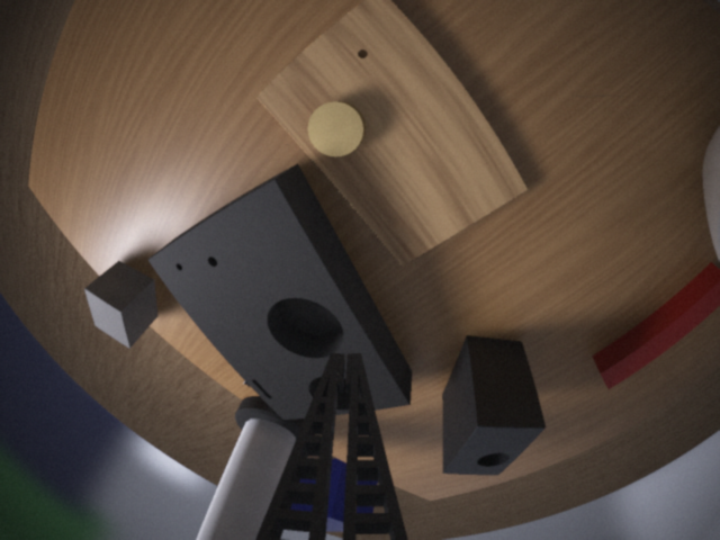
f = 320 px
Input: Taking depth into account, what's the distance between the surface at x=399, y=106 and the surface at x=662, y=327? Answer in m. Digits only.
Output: 0.25
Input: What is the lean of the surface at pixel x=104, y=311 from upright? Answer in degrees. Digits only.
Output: 90
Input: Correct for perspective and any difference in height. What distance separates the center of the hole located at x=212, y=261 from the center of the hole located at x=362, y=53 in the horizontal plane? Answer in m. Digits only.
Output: 0.14
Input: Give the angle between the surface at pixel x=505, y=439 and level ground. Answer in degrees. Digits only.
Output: 0
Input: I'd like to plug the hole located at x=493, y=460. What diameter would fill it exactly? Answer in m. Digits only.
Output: 0.02
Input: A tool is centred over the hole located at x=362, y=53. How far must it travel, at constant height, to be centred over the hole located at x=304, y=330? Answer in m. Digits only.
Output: 0.16
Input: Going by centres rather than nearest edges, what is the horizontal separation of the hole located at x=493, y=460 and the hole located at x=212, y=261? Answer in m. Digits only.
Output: 0.22
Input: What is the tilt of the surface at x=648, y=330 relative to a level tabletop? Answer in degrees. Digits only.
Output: 90
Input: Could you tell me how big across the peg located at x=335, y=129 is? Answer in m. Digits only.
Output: 0.03
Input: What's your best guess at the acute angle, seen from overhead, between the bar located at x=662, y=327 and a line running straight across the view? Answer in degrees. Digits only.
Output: 47
